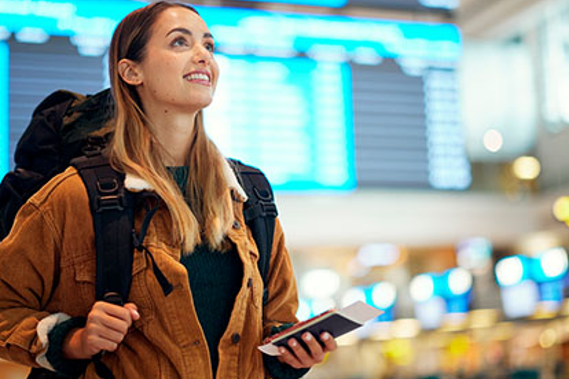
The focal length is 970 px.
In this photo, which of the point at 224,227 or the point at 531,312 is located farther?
the point at 531,312

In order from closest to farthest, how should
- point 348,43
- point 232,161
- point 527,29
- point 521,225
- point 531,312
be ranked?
point 232,161 < point 348,43 < point 521,225 < point 531,312 < point 527,29

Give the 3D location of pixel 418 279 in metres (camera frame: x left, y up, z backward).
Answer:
(-3.23, -2.17, -23.35)

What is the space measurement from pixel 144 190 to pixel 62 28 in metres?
4.22

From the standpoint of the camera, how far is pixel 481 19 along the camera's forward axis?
23.8 m

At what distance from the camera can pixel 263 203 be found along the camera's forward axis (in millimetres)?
2234

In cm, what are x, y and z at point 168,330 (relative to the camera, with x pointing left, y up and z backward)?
(23, -28, -195)

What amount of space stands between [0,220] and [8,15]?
3.88m

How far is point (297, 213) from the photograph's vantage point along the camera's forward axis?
10.4m

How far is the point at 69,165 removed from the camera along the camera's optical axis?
2111 millimetres

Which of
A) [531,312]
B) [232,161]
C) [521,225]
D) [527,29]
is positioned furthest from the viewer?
[527,29]

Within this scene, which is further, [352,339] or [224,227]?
[352,339]

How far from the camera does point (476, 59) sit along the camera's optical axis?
26.1 m

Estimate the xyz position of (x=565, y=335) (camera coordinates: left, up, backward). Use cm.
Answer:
(-638, -332, -2205)

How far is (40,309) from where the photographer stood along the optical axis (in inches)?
79.8

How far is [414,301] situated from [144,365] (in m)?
21.9

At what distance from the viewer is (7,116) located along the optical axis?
5980 millimetres

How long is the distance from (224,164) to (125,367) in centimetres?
51

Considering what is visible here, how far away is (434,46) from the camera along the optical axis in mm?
6947

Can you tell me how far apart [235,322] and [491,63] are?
993 inches

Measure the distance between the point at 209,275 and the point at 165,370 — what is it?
0.22 meters

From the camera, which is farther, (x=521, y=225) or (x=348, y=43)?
(x=521, y=225)

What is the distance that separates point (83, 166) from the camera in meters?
2.04
